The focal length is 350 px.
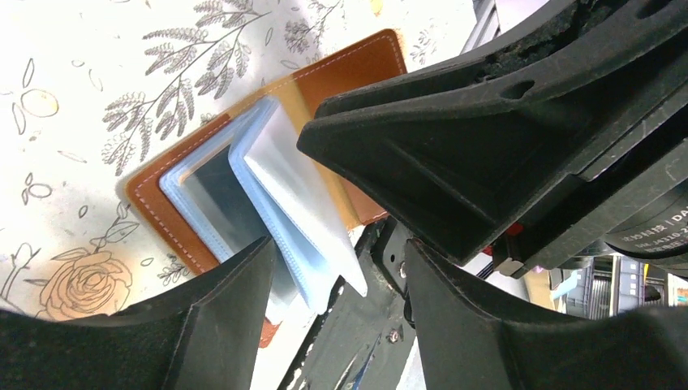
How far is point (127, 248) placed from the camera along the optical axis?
0.436 feet

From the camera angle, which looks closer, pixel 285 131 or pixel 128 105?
pixel 128 105

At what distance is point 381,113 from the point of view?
0.393 feet

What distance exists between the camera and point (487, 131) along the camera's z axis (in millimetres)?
111

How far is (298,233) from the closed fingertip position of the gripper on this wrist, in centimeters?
1.9

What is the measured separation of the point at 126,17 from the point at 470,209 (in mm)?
146

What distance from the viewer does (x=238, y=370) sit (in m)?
0.100

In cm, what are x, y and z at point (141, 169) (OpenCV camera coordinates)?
(-8.0, -1.1, 13.6)

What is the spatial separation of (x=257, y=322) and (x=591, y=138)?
0.117m

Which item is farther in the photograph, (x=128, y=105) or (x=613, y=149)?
(x=128, y=105)

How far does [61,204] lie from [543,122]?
0.512 feet

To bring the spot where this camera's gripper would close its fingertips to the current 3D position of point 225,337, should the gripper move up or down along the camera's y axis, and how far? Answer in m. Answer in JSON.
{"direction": "down", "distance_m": 0.017}

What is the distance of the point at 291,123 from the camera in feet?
0.576

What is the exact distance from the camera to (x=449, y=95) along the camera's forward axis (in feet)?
0.371

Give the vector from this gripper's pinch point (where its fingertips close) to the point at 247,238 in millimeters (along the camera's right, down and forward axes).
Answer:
(-42, -1, 9)

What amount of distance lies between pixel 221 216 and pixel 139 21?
3.23 inches

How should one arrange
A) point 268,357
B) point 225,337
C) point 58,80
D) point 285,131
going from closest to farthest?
point 225,337, point 58,80, point 285,131, point 268,357

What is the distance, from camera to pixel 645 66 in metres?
0.085

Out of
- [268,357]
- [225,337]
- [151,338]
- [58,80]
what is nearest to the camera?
[151,338]

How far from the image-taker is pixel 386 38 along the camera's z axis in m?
0.168

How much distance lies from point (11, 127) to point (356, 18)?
20.0cm

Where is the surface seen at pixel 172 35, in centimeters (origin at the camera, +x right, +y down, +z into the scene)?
(-7.2, -6.8, 14.3)

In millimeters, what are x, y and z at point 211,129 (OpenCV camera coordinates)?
(-60, -31, 155)

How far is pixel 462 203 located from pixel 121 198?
12.6 centimetres

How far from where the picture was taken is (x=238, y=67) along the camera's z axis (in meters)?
0.168

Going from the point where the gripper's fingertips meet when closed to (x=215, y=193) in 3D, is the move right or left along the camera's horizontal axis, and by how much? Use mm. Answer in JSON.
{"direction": "left", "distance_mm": 52}

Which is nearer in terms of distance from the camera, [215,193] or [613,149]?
[613,149]
